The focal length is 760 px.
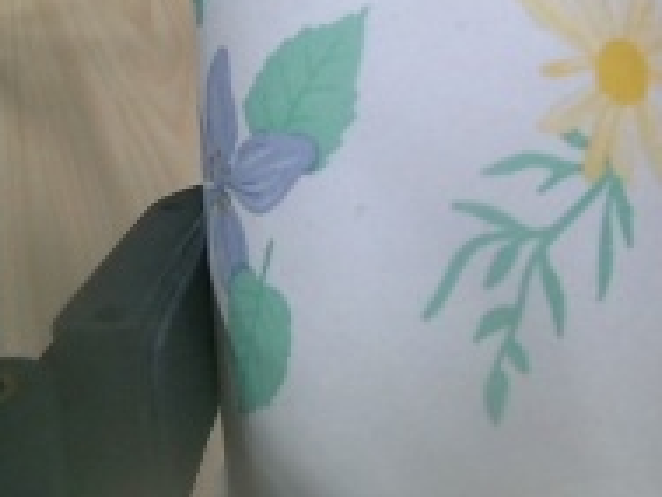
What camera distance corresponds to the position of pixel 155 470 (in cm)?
6.5

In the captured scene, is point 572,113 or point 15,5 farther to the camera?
point 15,5

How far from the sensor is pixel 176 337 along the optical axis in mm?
69

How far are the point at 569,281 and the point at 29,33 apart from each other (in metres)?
0.340

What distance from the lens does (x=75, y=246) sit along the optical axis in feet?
0.843

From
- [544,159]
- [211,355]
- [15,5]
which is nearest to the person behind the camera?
[544,159]

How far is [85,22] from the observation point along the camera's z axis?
1.116 ft

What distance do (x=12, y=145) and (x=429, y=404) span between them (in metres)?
0.277

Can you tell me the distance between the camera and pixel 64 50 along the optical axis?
1.079ft

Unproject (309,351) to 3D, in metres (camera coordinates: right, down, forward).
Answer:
(-0.001, 0.008, 0.060)

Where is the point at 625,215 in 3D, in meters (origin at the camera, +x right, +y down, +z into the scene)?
(0.022, -0.002, 0.055)

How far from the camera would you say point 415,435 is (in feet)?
0.183

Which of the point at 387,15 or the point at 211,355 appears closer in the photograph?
the point at 387,15

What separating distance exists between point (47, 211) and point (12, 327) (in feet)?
0.151

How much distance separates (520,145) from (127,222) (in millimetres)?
221

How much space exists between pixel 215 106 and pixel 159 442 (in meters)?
0.029

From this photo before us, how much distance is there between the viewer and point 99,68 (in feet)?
1.041

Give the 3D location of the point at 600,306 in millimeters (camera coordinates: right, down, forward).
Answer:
(20, 4, 54)

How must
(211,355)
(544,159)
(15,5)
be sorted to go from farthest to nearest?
(15,5), (211,355), (544,159)

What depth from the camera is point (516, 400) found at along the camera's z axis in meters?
0.054

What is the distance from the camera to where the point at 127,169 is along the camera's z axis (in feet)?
0.903

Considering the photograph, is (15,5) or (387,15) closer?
(387,15)
